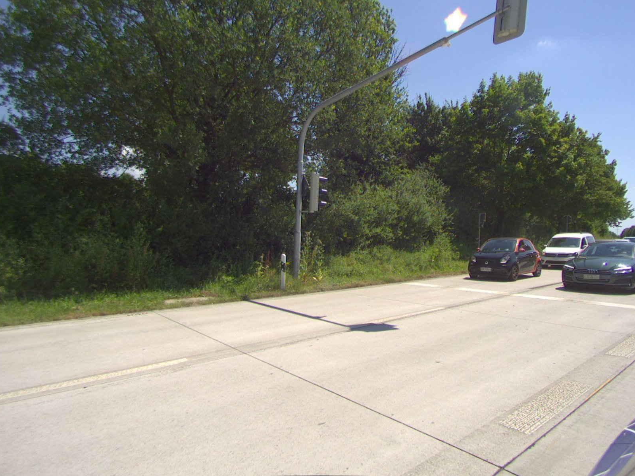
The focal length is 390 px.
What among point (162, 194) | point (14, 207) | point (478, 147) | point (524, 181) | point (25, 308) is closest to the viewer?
point (25, 308)

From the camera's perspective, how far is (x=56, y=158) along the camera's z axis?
13.8 m

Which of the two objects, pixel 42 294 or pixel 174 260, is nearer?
pixel 42 294

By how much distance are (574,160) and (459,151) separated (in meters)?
6.88

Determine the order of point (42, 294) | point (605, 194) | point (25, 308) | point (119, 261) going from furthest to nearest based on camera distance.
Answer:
point (605, 194), point (119, 261), point (42, 294), point (25, 308)

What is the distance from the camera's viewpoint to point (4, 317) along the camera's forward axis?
7.13 m

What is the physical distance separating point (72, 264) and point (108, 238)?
120cm

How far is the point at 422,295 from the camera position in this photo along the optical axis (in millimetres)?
10254

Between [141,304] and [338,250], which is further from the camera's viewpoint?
[338,250]

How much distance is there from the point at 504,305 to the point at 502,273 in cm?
585

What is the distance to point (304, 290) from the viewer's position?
11126mm

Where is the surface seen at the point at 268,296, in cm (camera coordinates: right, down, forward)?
(-126, 145, 1012)

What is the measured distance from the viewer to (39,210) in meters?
11.1

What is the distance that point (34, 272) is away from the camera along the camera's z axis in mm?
9750

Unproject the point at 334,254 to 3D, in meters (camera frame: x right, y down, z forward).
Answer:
(0.72, 0.68, 16.63)

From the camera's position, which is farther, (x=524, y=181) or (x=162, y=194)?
(x=524, y=181)

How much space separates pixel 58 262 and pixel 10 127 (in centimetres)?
460

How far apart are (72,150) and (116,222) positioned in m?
2.34

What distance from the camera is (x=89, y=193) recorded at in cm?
1236

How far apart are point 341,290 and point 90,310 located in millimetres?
6197

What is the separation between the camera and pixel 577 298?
959cm

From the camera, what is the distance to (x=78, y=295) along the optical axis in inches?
360

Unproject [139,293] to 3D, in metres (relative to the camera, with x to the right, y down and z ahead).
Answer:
(-4.16, 1.26, 9.29)
